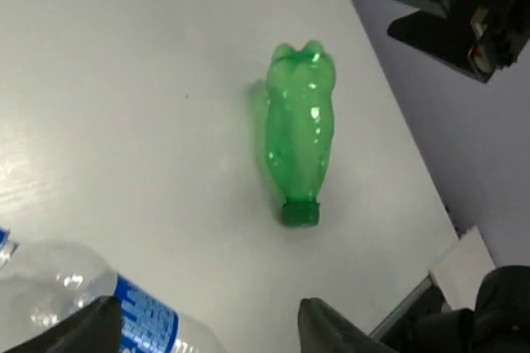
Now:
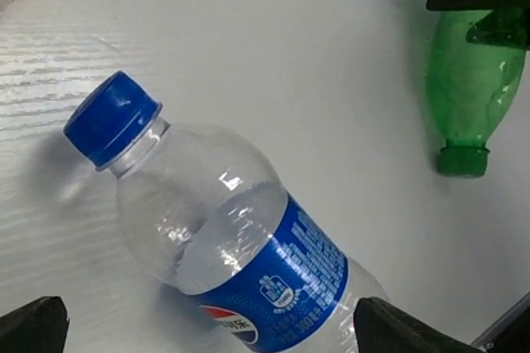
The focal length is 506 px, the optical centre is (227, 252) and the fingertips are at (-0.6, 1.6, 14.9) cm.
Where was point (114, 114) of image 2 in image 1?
out of view
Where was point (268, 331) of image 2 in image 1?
out of view
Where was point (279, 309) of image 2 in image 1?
out of view
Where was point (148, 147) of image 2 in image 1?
[1, 264]
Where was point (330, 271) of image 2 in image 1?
[160, 330]
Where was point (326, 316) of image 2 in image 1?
out of view
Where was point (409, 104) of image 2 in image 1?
[250, 176]
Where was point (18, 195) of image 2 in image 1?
out of view
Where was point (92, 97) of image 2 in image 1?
out of view
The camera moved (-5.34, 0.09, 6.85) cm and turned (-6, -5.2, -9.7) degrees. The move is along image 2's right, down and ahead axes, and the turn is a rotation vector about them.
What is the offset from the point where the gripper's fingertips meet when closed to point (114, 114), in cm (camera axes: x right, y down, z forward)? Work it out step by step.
Same point in image 1: out of view, so can't triangulate
Depth ≈ 16.1 cm
Right of the camera = (x - centre x) × depth / focal length = (114 - 227) × 16.1 / 506 = -3.6 cm
Down from the camera = (y - centre y) × depth / focal length = (114 - 252) × 16.1 / 506 = -4.4 cm
From the fingertips = (right, down, depth) - fingertips = (-3.6, -4.4, 16.1) - (-0.6, 1.6, 14.9) = (-3.0, -6.0, 1.2) cm
Between the fingers? no
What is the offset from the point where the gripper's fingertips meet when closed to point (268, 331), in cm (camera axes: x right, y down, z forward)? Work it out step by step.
Same point in image 1: out of view, so can't triangulate
Depth ≈ 18.9 cm
Right of the camera = (x - centre x) × depth / focal length = (268 - 227) × 18.9 / 506 = 1.5 cm
Down from the camera = (y - centre y) × depth / focal length = (331 - 252) × 18.9 / 506 = 3.0 cm
From the fingertips = (right, down, depth) - fingertips = (1.5, 3.0, 18.9) - (-0.6, 1.6, 14.9) = (2.1, 1.4, 4.0) cm
Between the fingers? no
